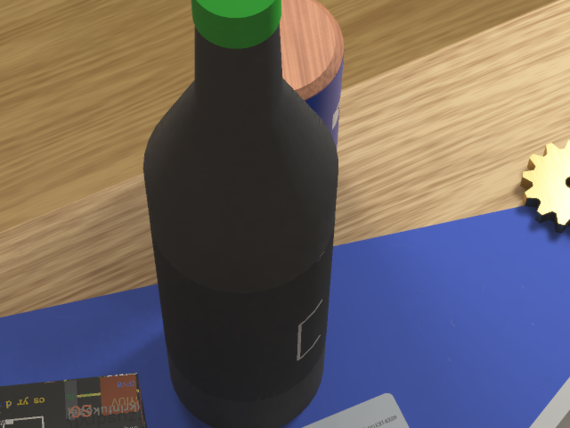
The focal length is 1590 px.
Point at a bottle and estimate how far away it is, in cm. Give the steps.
Location: (242, 225)
Edge pixels: (149, 214), (334, 214)
Span in the image = 334 − 149 = 185 px
True span ≈ 7.2 cm
Depth = focal length × true span / span in the image = 1590 × 7.2 / 185 = 61.9 cm
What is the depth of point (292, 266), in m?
0.62
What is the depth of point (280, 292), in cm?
63.9
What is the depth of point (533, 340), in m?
0.79
